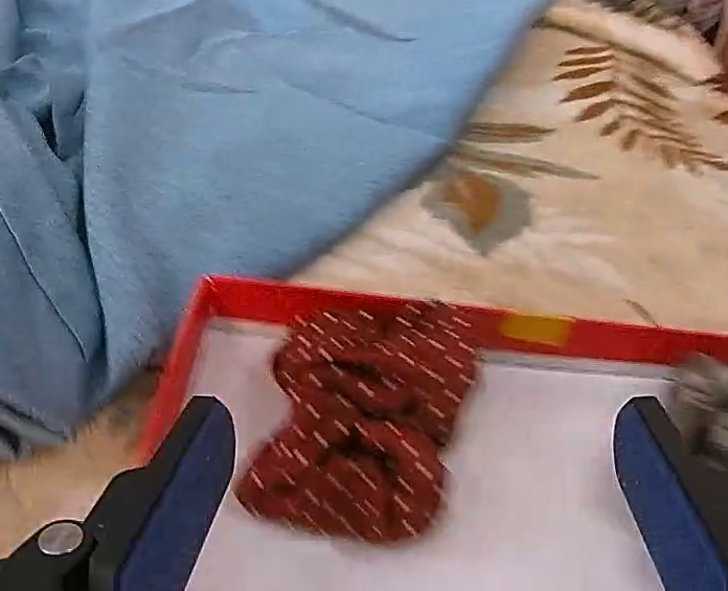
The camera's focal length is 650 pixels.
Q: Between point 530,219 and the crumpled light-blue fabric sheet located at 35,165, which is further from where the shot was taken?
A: point 530,219
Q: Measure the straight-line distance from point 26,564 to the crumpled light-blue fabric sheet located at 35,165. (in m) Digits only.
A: 0.222
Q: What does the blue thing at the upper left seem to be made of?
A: It seems to be made of soft woven fabric.
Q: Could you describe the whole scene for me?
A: A shallow red-edged box with a pale interior sits on cream fabric printed with brown leaves, and a dark red cloth item with light dashes lies bunched up inside it. A wrinkled light-blue cloth is spread out beside the box at the upper left. Two dark gripper fingers reach in from the bottom of the view, and a blurry greyish object is partly visible at the right edge.
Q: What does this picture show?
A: It shows a gripper over a red-rimmed box holding a bunched-up dark red patterned cloth, with blue cloth and leaf-print fabric around it.
